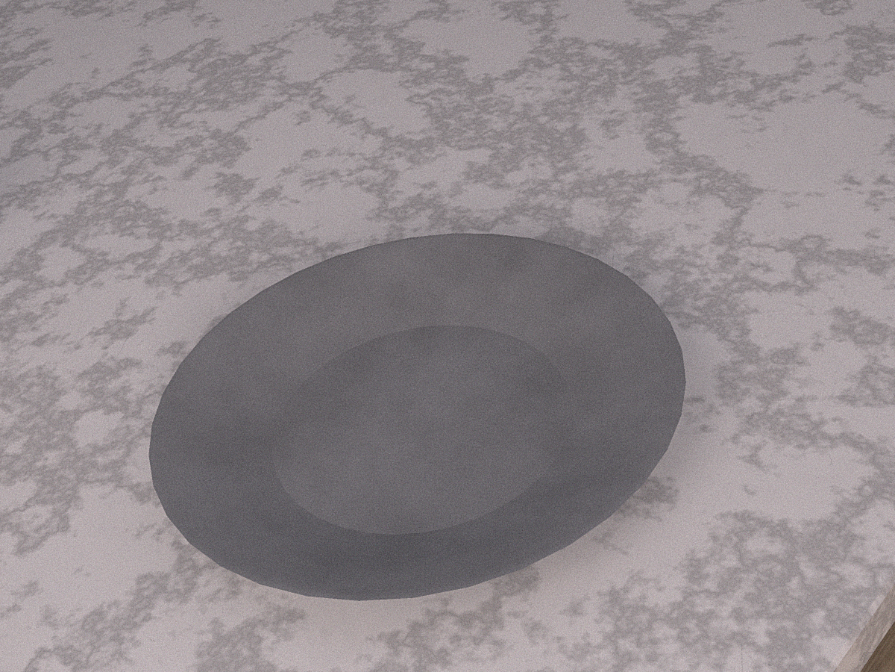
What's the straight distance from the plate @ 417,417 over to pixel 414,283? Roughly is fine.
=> 9 cm
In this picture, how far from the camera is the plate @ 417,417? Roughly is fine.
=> 60 cm
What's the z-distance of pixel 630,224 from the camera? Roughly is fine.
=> 70 cm
